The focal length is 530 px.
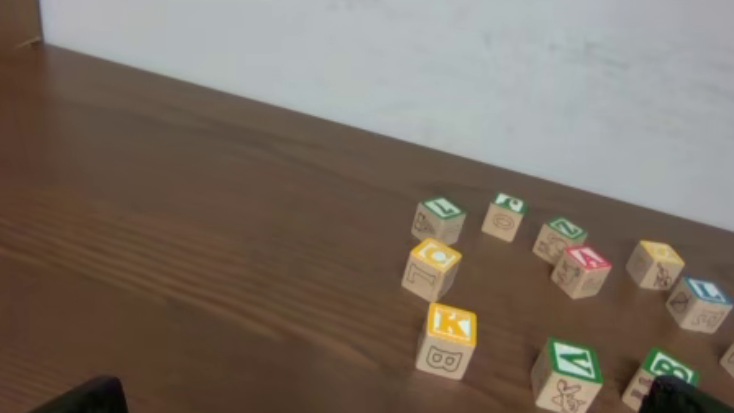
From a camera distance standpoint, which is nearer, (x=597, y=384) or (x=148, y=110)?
(x=597, y=384)

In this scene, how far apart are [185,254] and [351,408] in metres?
0.167

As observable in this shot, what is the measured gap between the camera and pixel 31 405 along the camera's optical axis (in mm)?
258

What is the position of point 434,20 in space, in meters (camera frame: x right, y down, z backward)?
(0.072, -0.196, -0.564)

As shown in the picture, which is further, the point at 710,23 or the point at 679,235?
the point at 679,235

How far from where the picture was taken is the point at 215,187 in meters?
0.460

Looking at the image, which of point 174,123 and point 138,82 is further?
point 138,82

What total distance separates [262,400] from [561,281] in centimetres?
26.0

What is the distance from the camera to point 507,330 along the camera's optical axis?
1.217 feet

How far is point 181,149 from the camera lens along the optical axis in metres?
0.507

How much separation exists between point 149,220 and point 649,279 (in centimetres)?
41.0

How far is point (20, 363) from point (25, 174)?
20.1 centimetres

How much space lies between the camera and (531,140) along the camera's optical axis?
0.596 metres

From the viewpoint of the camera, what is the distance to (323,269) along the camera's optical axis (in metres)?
0.391

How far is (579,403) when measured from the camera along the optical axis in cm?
30.8

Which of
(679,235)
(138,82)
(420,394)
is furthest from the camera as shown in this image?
(138,82)

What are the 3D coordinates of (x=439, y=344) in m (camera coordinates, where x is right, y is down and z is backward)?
(0.043, 0.082, -0.312)

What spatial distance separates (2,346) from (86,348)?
41 millimetres

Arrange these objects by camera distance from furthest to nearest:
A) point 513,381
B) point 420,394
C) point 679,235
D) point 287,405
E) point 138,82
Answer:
point 138,82 > point 679,235 > point 513,381 > point 420,394 > point 287,405

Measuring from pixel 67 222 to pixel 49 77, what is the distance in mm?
286

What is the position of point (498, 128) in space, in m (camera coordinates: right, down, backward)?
(0.149, -0.088, -0.599)

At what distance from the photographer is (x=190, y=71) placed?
0.653m

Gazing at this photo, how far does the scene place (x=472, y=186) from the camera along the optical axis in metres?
0.559
